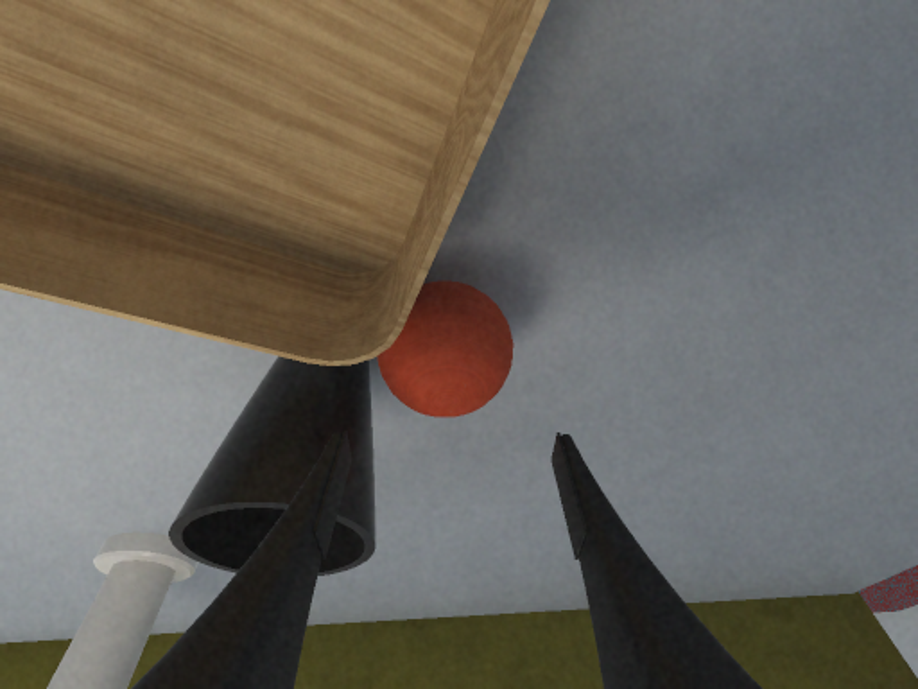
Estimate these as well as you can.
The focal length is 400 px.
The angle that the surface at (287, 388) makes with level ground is 82 deg.
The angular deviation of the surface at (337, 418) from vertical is 8 deg.
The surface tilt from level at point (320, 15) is 0 deg.
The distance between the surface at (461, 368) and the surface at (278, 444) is 7.8 cm.
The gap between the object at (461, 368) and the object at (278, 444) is 1.6 cm.
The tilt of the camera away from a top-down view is 43 deg.
